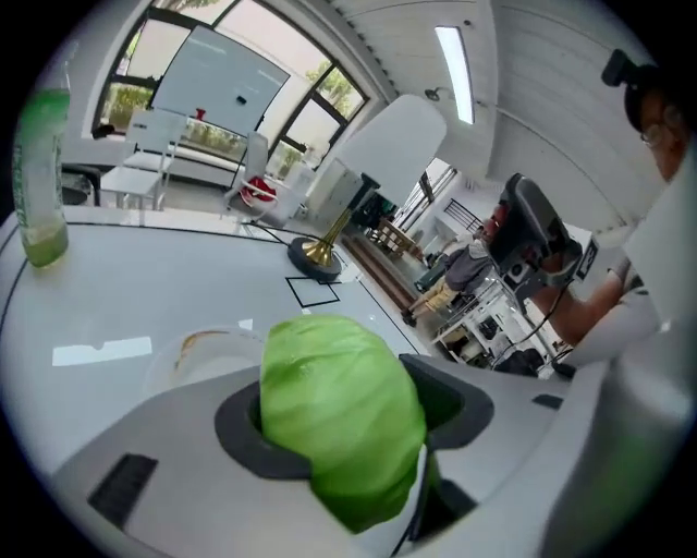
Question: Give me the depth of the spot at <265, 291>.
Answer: 0.22 m

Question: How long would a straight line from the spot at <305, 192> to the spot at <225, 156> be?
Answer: 1.29 m

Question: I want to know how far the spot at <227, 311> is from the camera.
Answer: 0.16 m

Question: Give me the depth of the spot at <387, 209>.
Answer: 3.76 m

